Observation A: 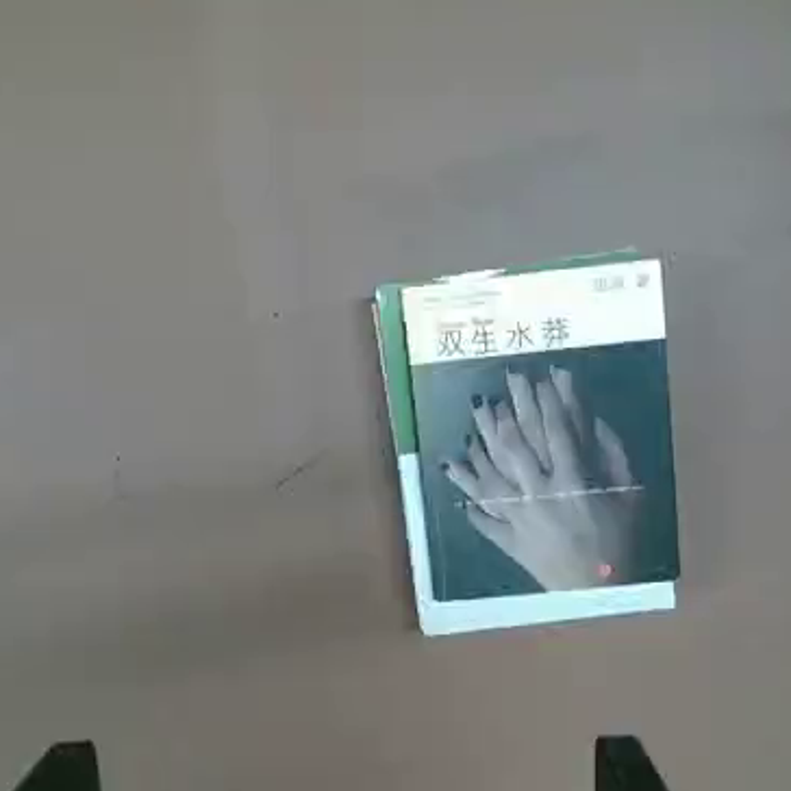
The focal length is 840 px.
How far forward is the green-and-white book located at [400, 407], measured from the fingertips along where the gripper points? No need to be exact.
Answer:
roughly 42cm
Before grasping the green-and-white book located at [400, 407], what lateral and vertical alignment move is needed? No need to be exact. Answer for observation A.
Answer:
1cm to the right, 3cm up
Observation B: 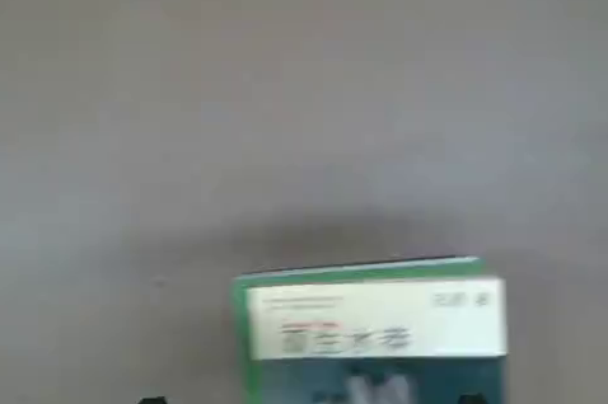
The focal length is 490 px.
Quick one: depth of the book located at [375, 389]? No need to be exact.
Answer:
roughly 33cm
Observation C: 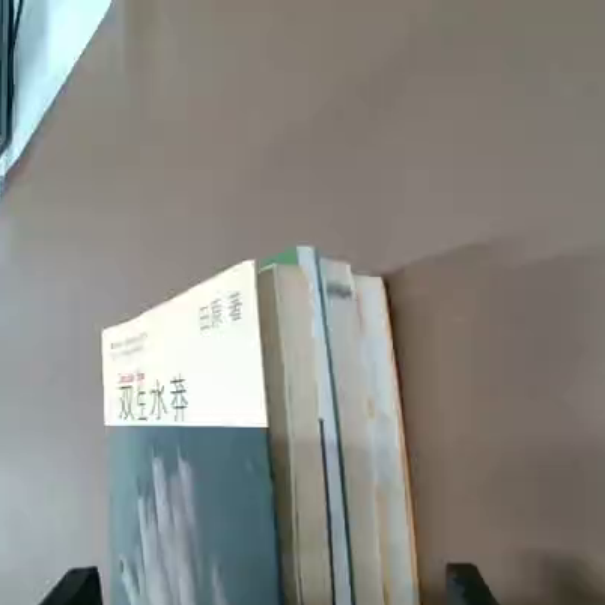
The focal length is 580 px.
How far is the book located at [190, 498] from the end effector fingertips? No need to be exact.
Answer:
roughly 8cm
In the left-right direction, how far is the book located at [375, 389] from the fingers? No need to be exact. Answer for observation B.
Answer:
3cm to the right
